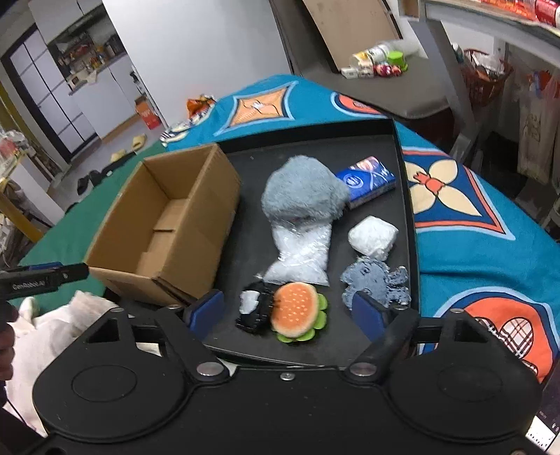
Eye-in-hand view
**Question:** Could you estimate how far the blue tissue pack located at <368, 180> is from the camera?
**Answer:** Close to 30.8 cm.

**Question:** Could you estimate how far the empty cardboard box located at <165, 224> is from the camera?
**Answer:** Close to 38.7 cm.

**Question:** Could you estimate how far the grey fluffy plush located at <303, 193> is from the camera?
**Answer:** Close to 27.2 cm.

